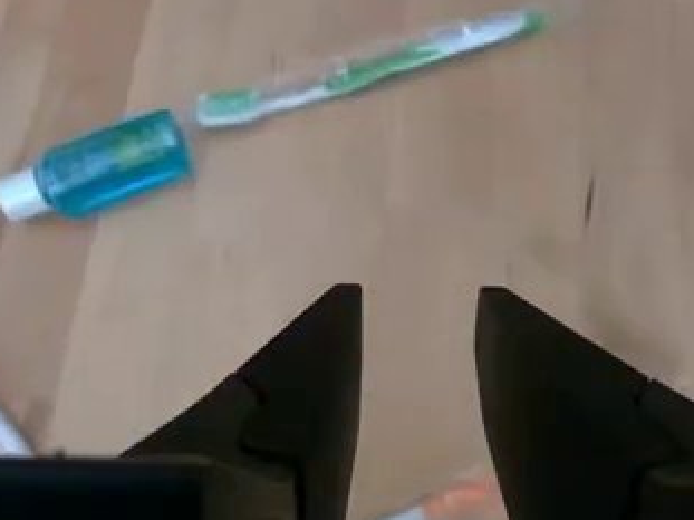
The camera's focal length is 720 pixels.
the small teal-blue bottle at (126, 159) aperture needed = 0.036 meters.
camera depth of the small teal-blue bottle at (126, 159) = 0.347 meters.
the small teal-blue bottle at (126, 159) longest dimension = 0.092 meters.
